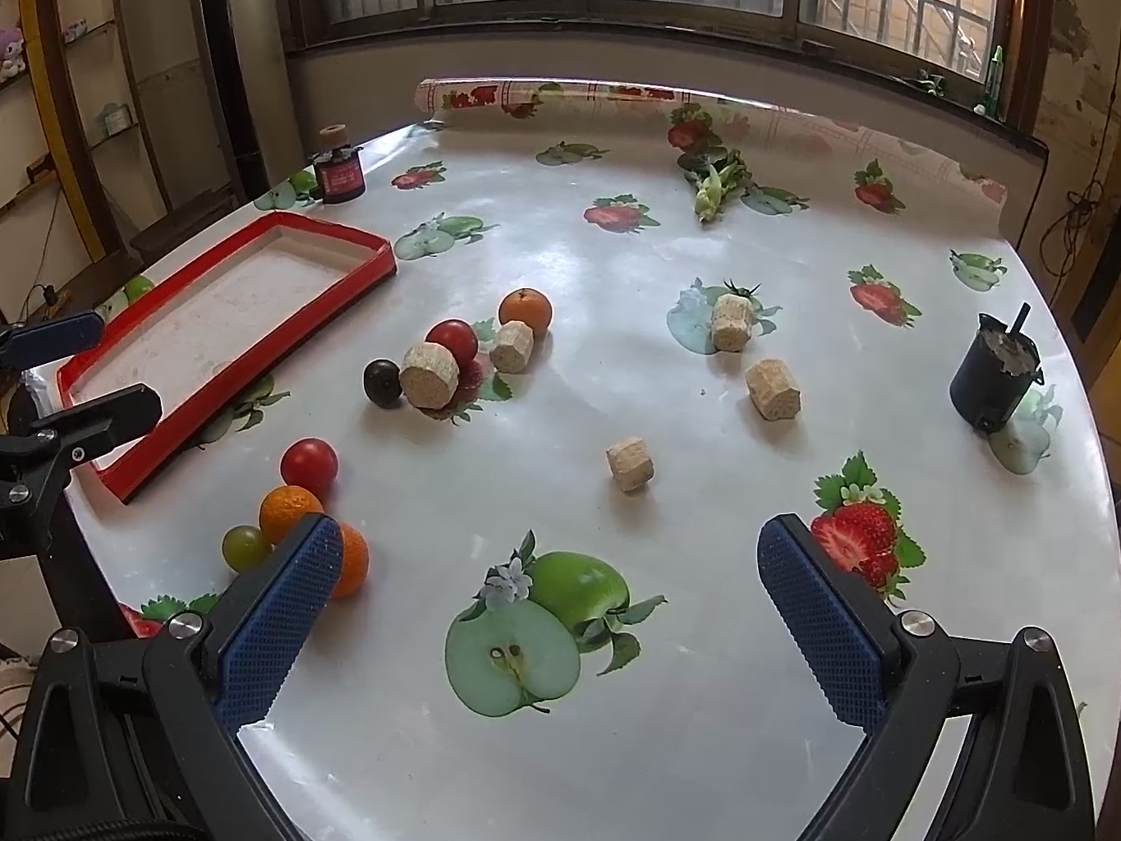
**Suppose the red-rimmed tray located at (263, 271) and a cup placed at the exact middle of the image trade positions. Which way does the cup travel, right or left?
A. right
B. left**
B.

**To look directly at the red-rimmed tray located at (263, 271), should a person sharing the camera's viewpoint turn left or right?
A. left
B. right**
A.

